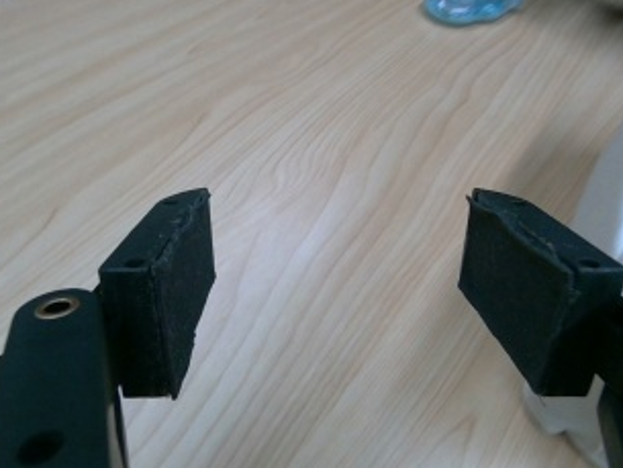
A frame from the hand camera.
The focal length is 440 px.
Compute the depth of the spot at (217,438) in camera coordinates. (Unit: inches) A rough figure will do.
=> Approximately 7 inches.
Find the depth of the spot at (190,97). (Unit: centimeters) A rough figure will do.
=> Approximately 31 centimeters.
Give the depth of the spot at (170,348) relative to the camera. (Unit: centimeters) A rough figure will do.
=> Approximately 8 centimeters.
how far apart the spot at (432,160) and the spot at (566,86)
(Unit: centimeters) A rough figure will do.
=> Approximately 15 centimeters.
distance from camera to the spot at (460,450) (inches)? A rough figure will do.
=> Approximately 7 inches.
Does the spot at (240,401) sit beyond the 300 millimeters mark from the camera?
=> No.
